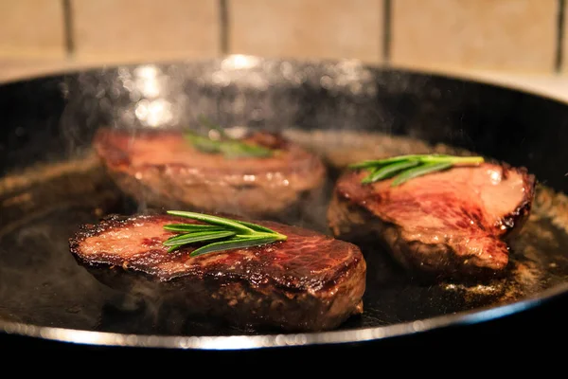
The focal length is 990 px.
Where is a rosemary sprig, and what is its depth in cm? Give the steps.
Pixel: (410, 167)
Endpoints: (350, 168), (483, 158)
Size in pixels = √((483 - 350)² + (168 - 158)²) = 133 px
True size ≈ 5.7 cm
Depth = focal length × true size / size in pixels = 990 × 5.7 / 133 = 42.4 cm
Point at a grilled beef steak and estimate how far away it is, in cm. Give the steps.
Pixel: (229, 275)
Endpoints: (70, 246), (363, 292)
Size in pixels = √((363 - 70)² + (292 - 246)²) = 297 px
True size ≈ 10.7 cm
Depth = focal length × true size / size in pixels = 990 × 10.7 / 297 = 35.7 cm
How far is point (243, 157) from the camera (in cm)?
46.2
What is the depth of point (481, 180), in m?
0.416
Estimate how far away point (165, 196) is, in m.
0.444
